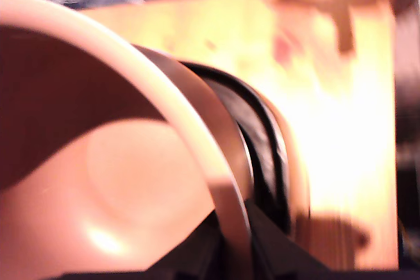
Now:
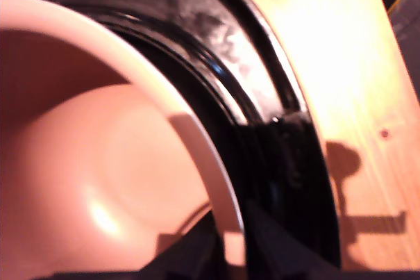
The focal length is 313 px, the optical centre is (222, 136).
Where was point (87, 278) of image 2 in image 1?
on the gripper
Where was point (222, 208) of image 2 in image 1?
moved
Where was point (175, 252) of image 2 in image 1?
on the gripper
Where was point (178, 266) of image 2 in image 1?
on the gripper
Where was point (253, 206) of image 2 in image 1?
on the gripper
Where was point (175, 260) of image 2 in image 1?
on the gripper
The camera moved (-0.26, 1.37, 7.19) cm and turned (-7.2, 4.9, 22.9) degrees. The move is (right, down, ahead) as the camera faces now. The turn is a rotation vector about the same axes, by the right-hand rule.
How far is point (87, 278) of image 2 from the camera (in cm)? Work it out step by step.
In image 1: it moves with the camera, so can't triangulate
Depth ≈ 5.9 cm
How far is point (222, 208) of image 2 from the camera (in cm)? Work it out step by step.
In image 1: it moved, so can't triangulate
Depth ≈ 10.0 cm
